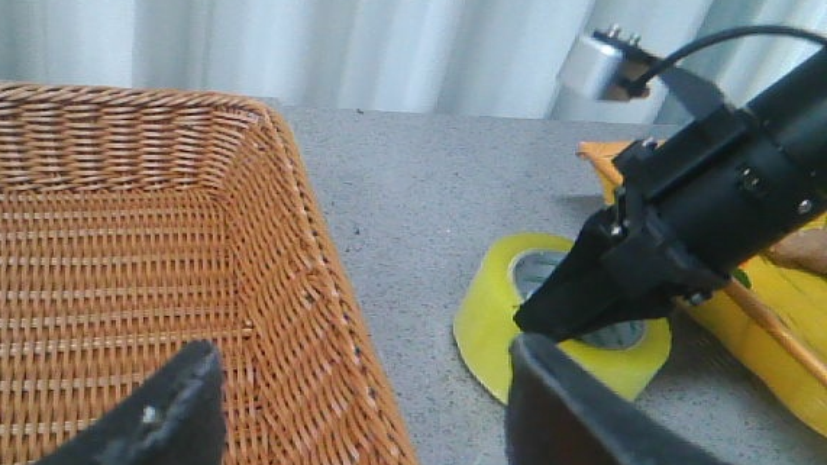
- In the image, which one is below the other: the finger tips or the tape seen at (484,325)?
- the finger tips
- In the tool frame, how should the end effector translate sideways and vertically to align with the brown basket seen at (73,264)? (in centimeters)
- 15.2 centimeters to the left, then 8.6 centimeters down
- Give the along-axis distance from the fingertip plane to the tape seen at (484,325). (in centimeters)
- 24.4 centimeters
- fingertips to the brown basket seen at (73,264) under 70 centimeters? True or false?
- true
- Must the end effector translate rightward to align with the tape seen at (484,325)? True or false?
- true
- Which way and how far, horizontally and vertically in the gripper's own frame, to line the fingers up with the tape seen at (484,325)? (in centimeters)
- 6.9 centimeters to the right, then 11.7 centimeters down
